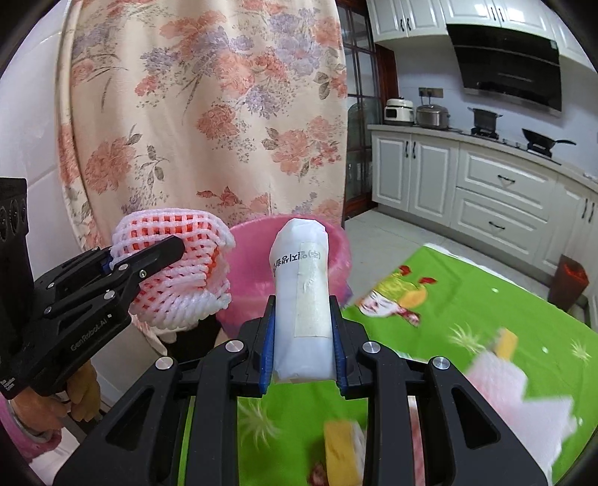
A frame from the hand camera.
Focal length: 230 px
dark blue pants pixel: no dark blue pants visible
the white paper-wrapped roll depth (meters): 0.106
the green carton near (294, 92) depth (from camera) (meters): not in view
